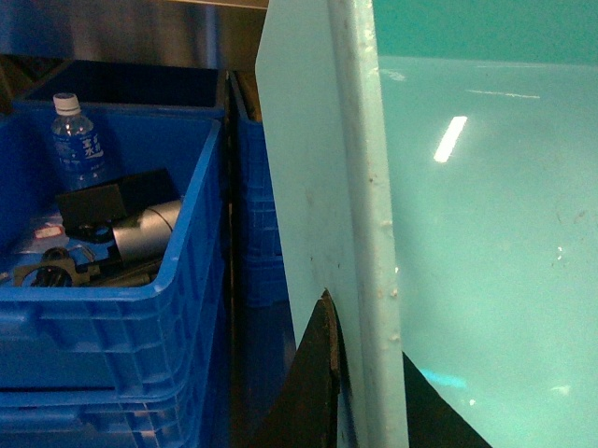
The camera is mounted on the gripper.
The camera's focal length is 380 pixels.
The distance from the camera to the tub at (486,234) is 17.5 cm.
Seen from the camera, pixel (65,395) lies at a depth of 40.9 cm.
Pixel (320,333) lies at roughly 7.9 cm from the camera.
The depth of pixel (576,432) is 16.8 cm.
The vector from the tub at (486,234) to pixel (322,409) has a length of 14.0 cm.
The actual distance between pixel (320,333) and pixel (342,32) is close to 5.7 cm.
Between pixel (322,409) and pixel (61,265), the one more in the foreground is pixel (322,409).
As far as I can tell, pixel (342,32) is 6.0 cm from the camera.
